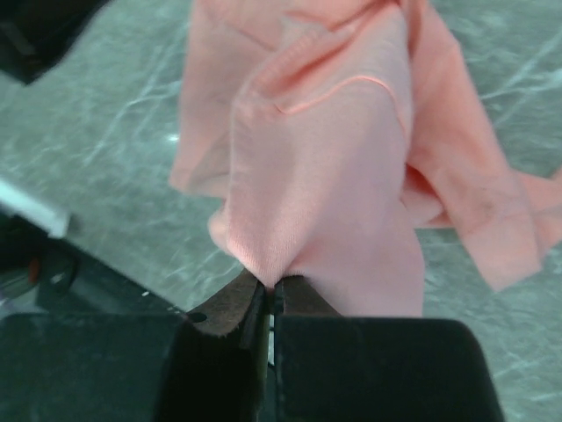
What depth does the camera see the point at [188, 82] at?
38.5 cm
How far away does the point at [54, 177] sit from the point where this was shot?
45.9 cm
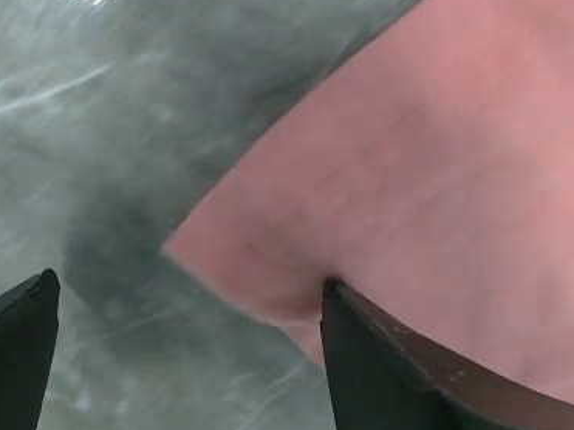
What depth does the camera see the point at [62, 169] at?
13.9 cm
How far away does the point at [404, 342] sit from the point where this was shot?
10.4 cm
